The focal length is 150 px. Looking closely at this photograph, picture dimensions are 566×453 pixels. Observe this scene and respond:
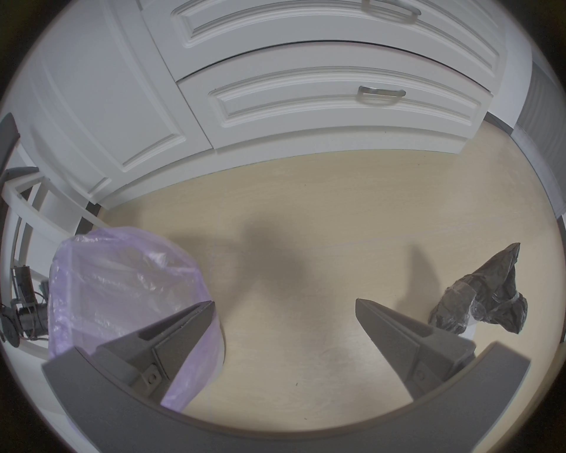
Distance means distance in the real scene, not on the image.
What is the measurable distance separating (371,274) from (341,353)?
0.14 m

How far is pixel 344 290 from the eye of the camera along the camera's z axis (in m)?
0.23

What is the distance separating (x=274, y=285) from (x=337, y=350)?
15.0cm

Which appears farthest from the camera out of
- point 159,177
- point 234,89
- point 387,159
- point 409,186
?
point 159,177

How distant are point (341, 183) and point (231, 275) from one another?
1.001 feet

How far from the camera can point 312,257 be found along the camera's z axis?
0.876ft

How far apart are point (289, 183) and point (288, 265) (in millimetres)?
191

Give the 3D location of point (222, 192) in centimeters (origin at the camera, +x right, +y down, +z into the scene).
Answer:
(-15.8, -9.0, 38.3)

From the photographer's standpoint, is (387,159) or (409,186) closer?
(409,186)

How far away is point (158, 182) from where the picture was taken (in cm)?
43.2

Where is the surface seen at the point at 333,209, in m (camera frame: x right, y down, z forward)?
(0.104, -0.035, 0.303)

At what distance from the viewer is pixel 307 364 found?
187mm

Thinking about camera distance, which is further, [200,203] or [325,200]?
[200,203]

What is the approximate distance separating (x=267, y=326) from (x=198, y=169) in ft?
1.46

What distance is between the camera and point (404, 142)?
1.068 ft

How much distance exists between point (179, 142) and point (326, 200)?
0.39 metres

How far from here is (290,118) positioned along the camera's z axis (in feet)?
0.95

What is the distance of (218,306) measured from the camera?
0.838 feet

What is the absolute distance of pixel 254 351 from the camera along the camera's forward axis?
0.21 m

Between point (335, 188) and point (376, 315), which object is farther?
point (335, 188)

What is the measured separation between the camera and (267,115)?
281 millimetres

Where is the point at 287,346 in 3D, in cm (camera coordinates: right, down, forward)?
(0.8, 19.1, 20.6)

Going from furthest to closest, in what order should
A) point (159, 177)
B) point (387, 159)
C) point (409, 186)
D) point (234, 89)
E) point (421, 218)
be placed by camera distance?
point (159, 177)
point (387, 159)
point (409, 186)
point (421, 218)
point (234, 89)
